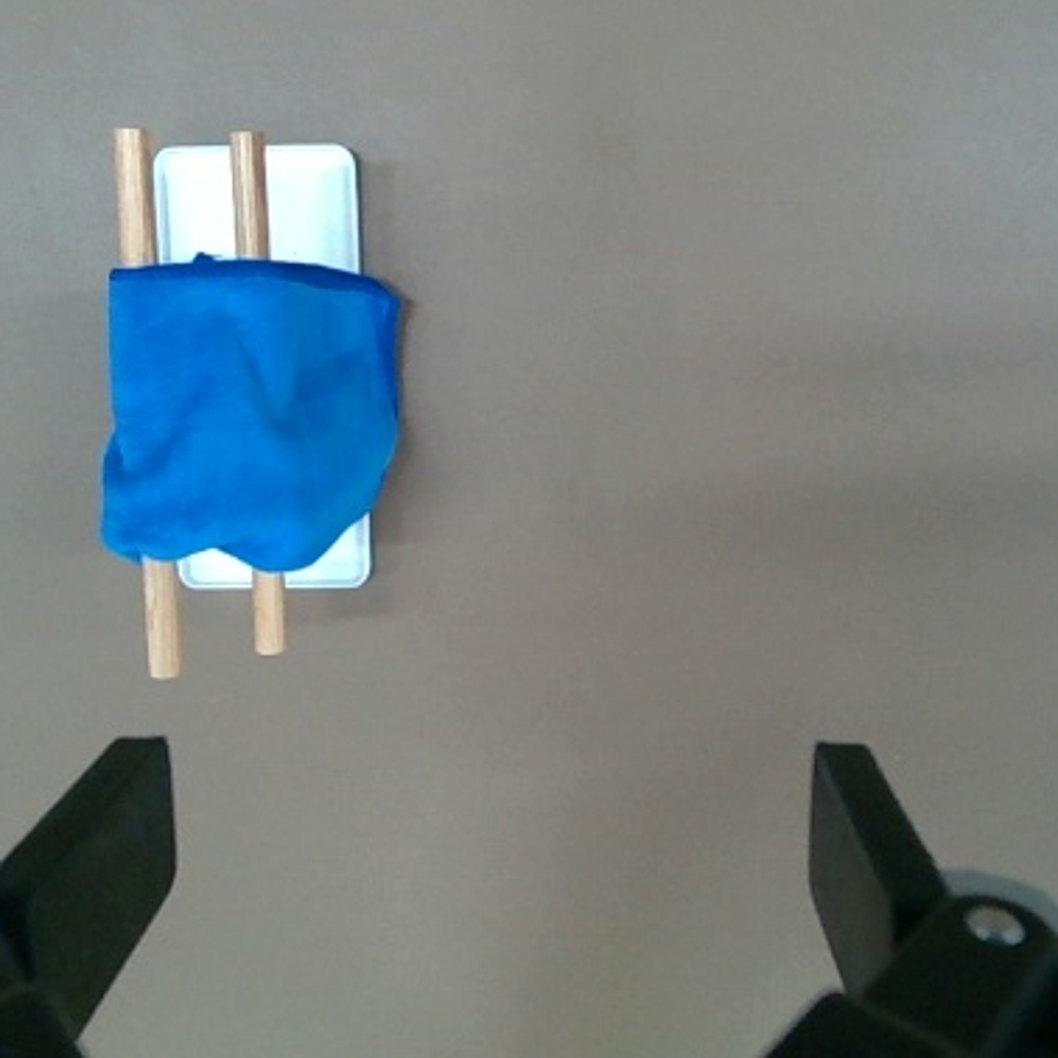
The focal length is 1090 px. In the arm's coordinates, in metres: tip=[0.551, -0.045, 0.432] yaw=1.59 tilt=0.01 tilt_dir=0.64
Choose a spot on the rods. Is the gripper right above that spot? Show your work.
Rods: at (160, 625)
Going straight down, the gripper lands at: (538, 434)
Gap right in the image ≈ -0.168 m
Gap up in the image ≈ -0.068 m
Image right, in the arm's axes = (cos(yaw), sin(yaw)) = (cos(1.59), sin(1.59)) = (-0.019, 1.000)
Image up, in the arm's axes = (-sin(yaw), cos(yaw)) = (-1.000, -0.019)
Move = gap right × image right + gap up × image up = -0.168 × (-0.019, 1.000) + (-0.068) × (-1.000, -0.019) = (0.071, -0.167) m
Target = tip + move = (0.551, -0.045) + (0.071, -0.167) = (0.622, -0.212) m
Length of the move = √(0.071² + (-0.167)²) = 0.181 m
Lined up (within 0.02 m)? 0.181 ≥ 0.02, so no
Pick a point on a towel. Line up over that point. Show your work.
Towel: at (250, 415)
Going straight down, the gripper lands at: (538, 434)
Gap right in the image ≈ -0.122 m
Gap up in the image ≈ 0.027 m
Image right, in the arm's axes = (cos(yaw), sin(yaw)) = (cos(1.59), sin(1.59)) = (-0.019, 1.000)
Image up, in the arm's axes = (-sin(yaw), cos(yaw)) = (-1.000, -0.019)
Move = gap right × image right + gap up × image up = -0.122 × (-0.019, 1.000) + 0.027 × (-1.000, -0.019) = (-0.025, -0.123) m
Target = tip + move = (0.551, -0.045) + (-0.025, -0.123) = (0.526, -0.168) m
Length of the move = √((-0.025)² + (-0.123)²) = 0.126 m
Lined up to begin with (within 0.02 m)? 0.126 ≥ 0.02, so no
